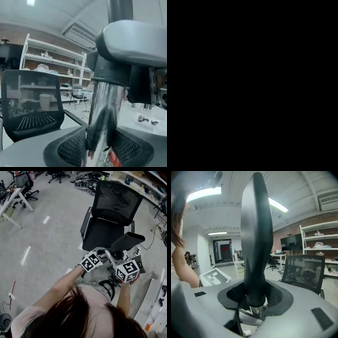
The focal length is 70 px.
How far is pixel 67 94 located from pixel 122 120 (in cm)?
239.1

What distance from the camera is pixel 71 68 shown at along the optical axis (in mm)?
3469

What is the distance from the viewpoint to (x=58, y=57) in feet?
10.07

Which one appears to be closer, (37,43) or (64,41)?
(37,43)

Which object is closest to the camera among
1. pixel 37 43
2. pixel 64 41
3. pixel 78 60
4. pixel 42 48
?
pixel 37 43

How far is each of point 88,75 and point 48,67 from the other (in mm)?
2095

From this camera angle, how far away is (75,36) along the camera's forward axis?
111.87 inches

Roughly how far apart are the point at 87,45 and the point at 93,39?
1.641 ft

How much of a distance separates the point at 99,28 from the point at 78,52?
1.53m

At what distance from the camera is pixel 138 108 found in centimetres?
309.0

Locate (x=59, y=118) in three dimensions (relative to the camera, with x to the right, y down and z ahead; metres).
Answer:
(-0.238, 0.316, 0.639)

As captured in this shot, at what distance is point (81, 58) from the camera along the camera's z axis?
3209 millimetres

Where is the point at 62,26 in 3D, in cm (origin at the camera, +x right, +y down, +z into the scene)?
(-95.2, -234.7, 270.4)

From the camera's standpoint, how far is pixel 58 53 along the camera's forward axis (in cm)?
303.1

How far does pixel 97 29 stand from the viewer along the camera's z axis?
2.59 m

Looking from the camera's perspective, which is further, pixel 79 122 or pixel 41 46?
pixel 41 46

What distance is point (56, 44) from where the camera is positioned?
296.0 cm

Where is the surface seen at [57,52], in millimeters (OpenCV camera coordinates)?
(-1094, -1270, 2910)

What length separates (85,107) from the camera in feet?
8.64

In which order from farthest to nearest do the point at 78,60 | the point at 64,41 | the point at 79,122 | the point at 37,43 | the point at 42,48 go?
1. the point at 78,60
2. the point at 64,41
3. the point at 42,48
4. the point at 37,43
5. the point at 79,122

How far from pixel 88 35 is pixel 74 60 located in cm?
129.5

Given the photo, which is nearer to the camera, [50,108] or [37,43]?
[50,108]

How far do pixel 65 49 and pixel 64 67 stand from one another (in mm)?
915
